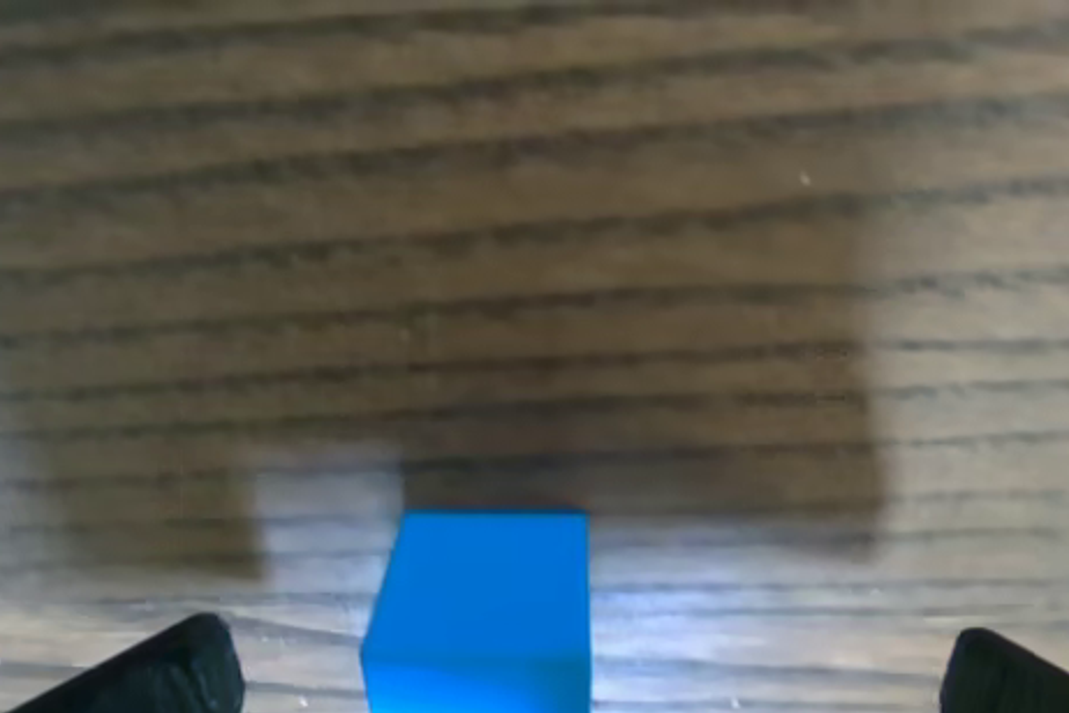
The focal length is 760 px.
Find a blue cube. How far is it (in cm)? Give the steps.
Pixel: (475, 656)
Opposite edges: (362, 656), (588, 656)
Apparent size = 588 - 362 = 226 px
Real size ~ 2.6 cm
Depth = focal length * real size / apparent size = 760 * 2.6 / 226 = 8.7 cm
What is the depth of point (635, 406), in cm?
10.2
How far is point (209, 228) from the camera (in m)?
0.09
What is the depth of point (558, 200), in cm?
8.9
